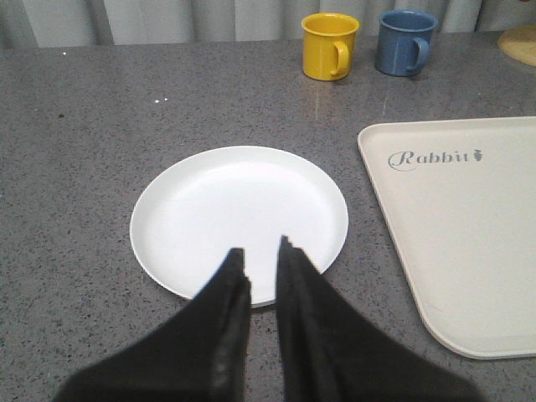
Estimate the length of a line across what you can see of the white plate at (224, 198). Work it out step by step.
Actual span ≈ 18.2 cm
Edges: (133, 212), (345, 236)
Apparent span = √((345 − 133)² + (236 − 212)²) = 213 px
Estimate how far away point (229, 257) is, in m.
0.113
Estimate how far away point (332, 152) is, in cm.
45.1
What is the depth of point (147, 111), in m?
0.523
